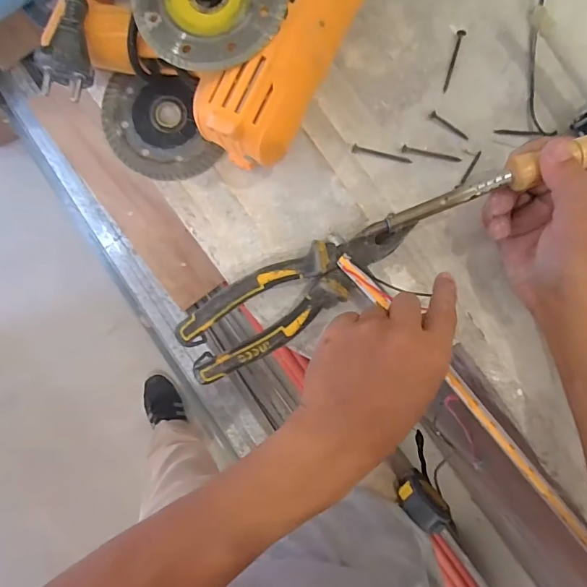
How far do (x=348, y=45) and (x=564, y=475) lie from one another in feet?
1.270

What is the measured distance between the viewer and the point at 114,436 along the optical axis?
1.424 meters

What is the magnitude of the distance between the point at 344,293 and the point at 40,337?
1324 millimetres

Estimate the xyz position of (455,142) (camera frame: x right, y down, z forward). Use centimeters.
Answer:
(13.0, -12.1, 33.8)

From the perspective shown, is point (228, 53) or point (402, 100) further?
point (402, 100)

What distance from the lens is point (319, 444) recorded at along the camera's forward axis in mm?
248

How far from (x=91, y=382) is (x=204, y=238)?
127.9 centimetres

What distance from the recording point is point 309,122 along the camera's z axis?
0.336m

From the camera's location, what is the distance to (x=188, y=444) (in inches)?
30.15

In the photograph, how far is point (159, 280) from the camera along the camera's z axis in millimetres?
1039

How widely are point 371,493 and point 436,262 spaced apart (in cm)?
29.2

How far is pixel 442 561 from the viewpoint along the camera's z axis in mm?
1061

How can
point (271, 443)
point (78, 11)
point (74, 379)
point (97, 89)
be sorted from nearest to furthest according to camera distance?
point (271, 443) < point (78, 11) < point (97, 89) < point (74, 379)

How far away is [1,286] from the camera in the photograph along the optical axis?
1329mm

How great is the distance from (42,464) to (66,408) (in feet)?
0.587

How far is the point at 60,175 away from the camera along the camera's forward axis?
1027 millimetres

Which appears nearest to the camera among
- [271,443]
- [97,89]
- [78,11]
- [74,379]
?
[271,443]

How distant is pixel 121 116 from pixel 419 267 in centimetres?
26.5

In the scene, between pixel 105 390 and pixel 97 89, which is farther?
pixel 105 390

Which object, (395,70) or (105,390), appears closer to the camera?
(395,70)

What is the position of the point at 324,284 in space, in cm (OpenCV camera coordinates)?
(2.3, -0.7, 31.3)

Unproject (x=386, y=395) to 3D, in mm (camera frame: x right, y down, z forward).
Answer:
(54, 59, 246)

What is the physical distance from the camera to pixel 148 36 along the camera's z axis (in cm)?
26.9
